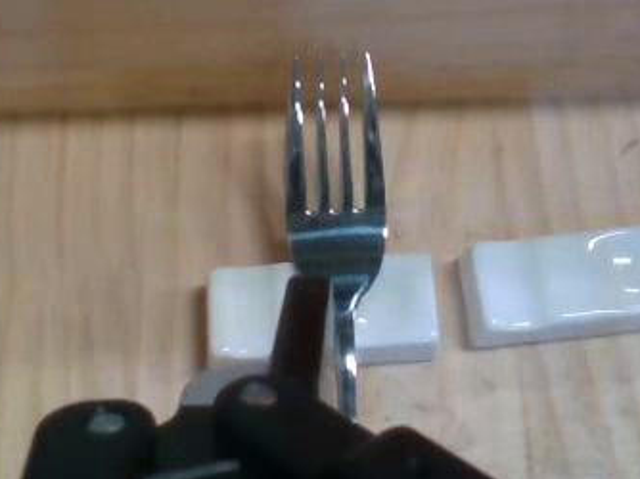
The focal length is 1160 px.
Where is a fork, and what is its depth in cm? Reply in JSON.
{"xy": [338, 244], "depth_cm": 37.6}
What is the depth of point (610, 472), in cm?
37.1
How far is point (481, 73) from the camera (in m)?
0.411
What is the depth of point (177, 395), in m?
0.374
